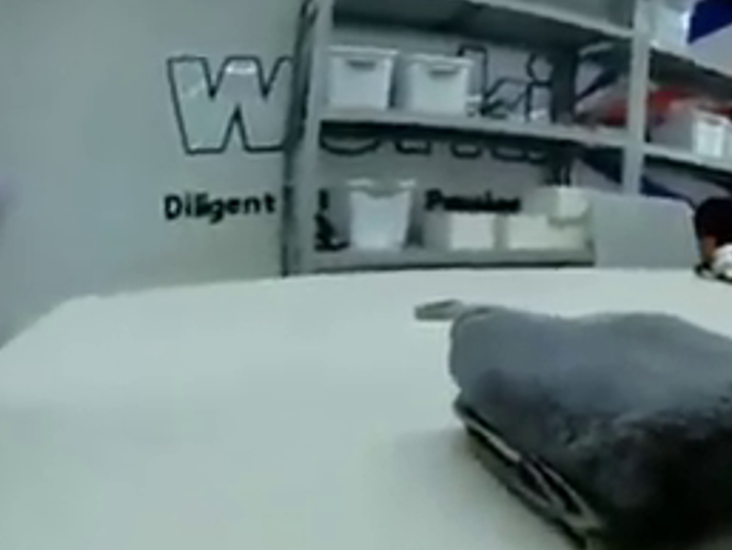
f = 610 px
**Looking at this photo, is the spot at (286, 175) or the spot at (525, 283) farther from where the picture was taken?**
The spot at (286, 175).

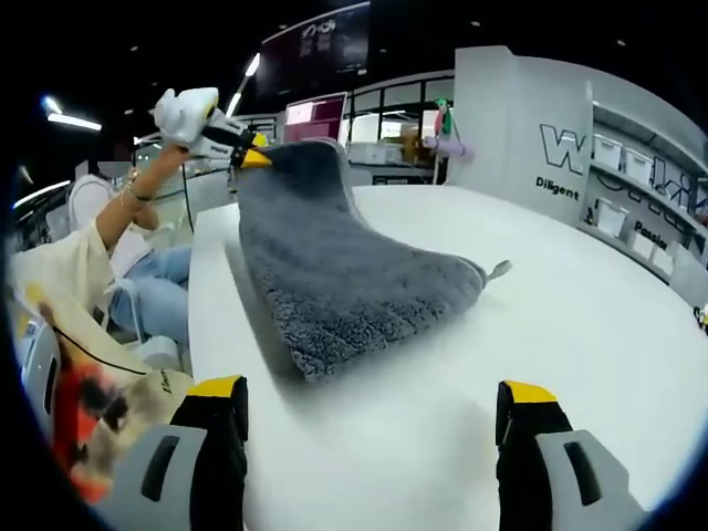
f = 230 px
**Looking at this photo, is the spot at (528, 365) or the spot at (378, 154) farther from where the picture was taken?**
The spot at (378, 154).

